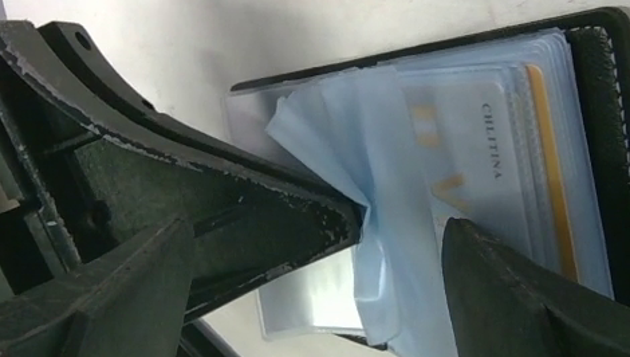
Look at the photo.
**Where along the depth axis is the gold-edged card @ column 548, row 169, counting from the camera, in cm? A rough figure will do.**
Close to 12 cm.

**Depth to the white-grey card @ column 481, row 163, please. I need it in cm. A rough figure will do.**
It's about 14 cm away.

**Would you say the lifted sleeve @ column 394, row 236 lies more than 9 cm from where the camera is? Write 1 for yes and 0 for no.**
1

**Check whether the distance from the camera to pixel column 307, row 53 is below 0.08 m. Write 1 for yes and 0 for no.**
0

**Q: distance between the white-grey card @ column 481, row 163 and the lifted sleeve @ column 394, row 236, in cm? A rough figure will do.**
It's about 5 cm.

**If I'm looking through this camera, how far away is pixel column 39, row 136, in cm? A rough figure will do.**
16 cm from the camera.

